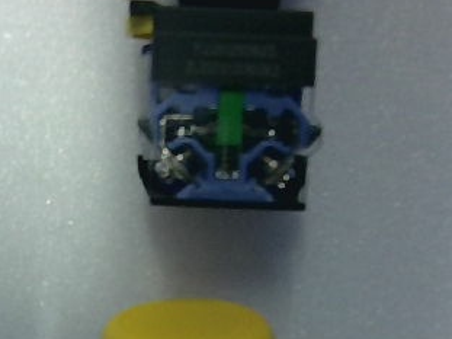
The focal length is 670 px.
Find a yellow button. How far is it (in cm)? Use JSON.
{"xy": [169, 338], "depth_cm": 15.5}
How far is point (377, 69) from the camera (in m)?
0.163
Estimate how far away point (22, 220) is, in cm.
17.0
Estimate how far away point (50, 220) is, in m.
0.171
